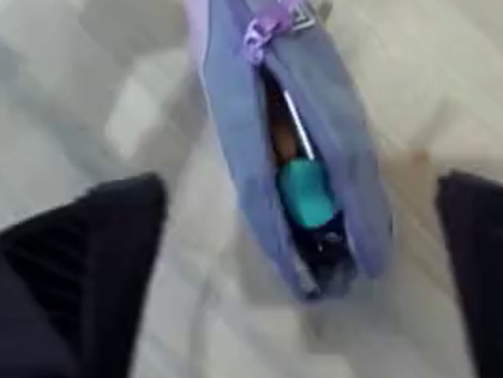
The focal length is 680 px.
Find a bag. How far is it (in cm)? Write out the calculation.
Position in the image: (253, 101)
Edge pixels: (216, 132), (353, 87)
Span in pixels = √((353 − 216)² + (132 − 87)²) = 144 px
Physical span ≈ 7.9 cm
Distance from the camera = focal length × physical span / span in pixels = 680 × 7.9 / 144 = 37.3 cm
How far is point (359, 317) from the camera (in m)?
0.43
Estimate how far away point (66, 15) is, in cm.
45.3
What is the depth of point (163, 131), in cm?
44.7
